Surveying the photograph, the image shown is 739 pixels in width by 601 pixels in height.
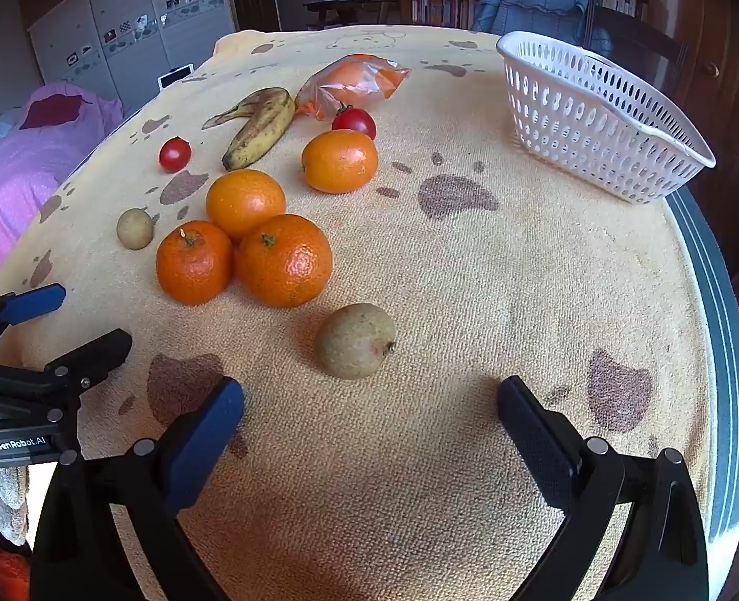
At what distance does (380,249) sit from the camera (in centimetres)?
14.7

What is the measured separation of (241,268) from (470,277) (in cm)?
9.7

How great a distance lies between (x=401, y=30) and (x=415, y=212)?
0.434 m

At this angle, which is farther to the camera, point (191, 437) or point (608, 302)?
point (608, 302)

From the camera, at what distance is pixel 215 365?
0.116 m

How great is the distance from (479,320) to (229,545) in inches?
5.18

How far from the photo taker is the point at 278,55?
343mm

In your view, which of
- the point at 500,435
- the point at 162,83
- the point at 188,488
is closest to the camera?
the point at 188,488

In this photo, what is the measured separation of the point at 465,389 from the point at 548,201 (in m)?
0.126

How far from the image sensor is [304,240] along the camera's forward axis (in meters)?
0.115

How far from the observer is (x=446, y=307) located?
0.129 m

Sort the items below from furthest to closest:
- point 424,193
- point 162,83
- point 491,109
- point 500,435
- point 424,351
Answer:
point 162,83, point 491,109, point 424,193, point 424,351, point 500,435

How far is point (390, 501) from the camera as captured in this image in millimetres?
88

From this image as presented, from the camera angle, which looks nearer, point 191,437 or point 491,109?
point 191,437

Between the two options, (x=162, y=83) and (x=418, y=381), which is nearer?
(x=418, y=381)

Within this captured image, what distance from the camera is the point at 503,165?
177 millimetres

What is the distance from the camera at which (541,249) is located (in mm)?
141

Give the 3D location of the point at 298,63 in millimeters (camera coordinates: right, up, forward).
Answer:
(-88, 291, 300)

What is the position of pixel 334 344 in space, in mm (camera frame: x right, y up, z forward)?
(-12, -14, 102)

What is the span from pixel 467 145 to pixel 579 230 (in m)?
0.094

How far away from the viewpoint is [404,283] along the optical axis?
136 millimetres

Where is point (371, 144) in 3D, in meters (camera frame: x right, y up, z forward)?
(0.001, 0.083, 0.153)

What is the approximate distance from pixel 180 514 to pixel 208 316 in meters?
0.088
